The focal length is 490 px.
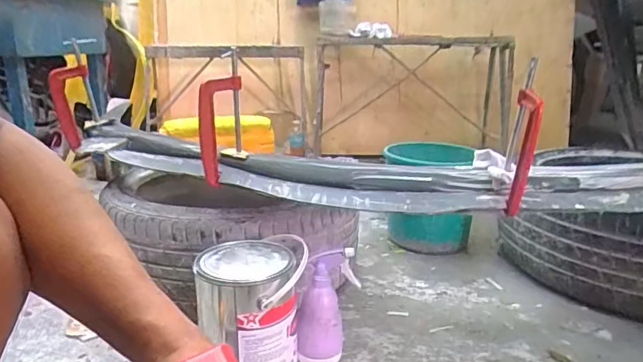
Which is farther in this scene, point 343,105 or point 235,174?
point 343,105

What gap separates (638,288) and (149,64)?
2.143 m

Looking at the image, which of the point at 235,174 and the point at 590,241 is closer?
the point at 235,174

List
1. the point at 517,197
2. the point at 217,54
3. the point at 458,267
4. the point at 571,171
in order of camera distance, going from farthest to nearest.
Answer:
the point at 217,54 → the point at 458,267 → the point at 571,171 → the point at 517,197

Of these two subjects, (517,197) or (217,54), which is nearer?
(517,197)

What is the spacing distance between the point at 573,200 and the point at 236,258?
575 millimetres

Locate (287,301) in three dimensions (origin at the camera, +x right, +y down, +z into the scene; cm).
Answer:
(-5.3, 18.6, 75.9)

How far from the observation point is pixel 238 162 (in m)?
0.945

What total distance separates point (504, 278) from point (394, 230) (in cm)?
32.1

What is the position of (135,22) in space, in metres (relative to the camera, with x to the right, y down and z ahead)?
(-0.934, -0.796, 2.459)

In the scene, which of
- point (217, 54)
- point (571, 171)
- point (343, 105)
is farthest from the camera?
point (343, 105)

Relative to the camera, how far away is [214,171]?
37.38 inches

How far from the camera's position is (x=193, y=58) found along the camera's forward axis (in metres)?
2.281

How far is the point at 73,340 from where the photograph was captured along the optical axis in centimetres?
94.3

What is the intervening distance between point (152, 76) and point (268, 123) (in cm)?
80.9

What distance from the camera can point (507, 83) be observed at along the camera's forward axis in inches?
89.31

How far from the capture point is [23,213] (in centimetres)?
32.9

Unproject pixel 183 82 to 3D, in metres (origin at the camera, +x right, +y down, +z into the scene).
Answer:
(-0.681, -0.487, 2.417)

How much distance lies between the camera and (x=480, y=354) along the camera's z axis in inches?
36.06

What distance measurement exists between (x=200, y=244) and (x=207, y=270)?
0.165 m

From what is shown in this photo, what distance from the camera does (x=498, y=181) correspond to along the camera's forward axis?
0.837m

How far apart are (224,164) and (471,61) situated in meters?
1.773

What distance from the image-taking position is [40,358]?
894mm
